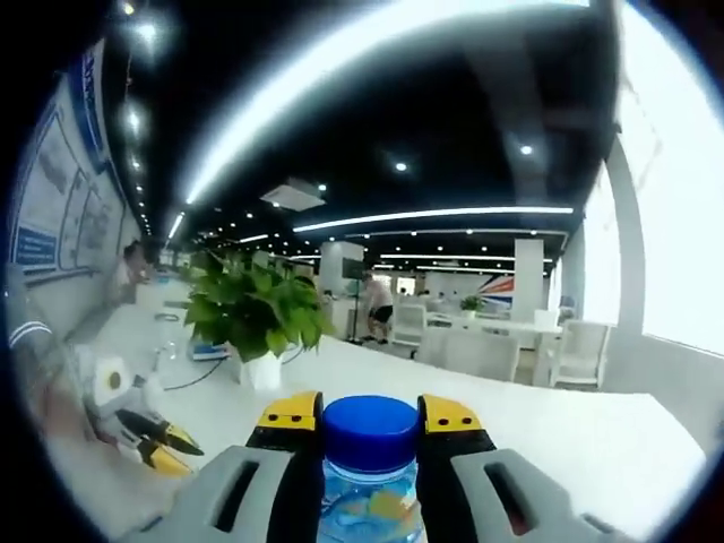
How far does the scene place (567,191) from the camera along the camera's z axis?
250.1 centimetres

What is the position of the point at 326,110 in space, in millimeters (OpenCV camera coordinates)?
(-489, -1810, 2074)

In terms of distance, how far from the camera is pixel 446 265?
5.119m

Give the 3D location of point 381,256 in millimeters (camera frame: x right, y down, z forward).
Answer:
(227, -520, 5494)

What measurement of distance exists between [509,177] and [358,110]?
214.1cm

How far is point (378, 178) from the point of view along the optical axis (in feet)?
10.869

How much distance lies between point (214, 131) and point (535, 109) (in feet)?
12.085

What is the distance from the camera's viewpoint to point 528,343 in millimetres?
3628

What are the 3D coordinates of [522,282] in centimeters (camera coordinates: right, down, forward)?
(308.1, 7.0, 423.4)

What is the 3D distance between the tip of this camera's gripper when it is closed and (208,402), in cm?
50.4

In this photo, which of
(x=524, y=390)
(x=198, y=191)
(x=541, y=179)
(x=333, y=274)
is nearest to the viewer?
(x=524, y=390)

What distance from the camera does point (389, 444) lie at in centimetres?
6.8

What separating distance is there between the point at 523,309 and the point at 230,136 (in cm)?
574.0

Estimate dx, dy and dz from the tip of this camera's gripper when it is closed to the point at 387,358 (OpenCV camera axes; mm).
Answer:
(59, 302, 912)

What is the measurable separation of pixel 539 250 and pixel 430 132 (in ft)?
11.663

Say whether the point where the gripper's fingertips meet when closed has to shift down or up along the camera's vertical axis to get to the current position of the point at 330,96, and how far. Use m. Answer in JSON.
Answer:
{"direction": "up", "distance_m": 1.893}

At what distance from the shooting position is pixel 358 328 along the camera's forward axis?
13.627 feet

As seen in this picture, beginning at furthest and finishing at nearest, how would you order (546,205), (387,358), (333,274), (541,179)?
(333,274) > (546,205) > (541,179) > (387,358)

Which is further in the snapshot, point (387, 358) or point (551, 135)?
point (551, 135)

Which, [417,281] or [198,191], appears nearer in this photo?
[198,191]

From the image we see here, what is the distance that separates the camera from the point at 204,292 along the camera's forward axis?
0.419 m

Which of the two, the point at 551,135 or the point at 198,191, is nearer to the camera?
the point at 551,135

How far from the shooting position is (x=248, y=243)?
537.6 cm

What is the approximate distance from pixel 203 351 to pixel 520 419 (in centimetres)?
94.2

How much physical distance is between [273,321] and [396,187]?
11.318ft

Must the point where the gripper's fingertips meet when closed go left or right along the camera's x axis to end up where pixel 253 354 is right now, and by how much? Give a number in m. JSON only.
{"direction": "left", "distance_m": 0.269}

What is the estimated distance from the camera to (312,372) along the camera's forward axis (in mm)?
732
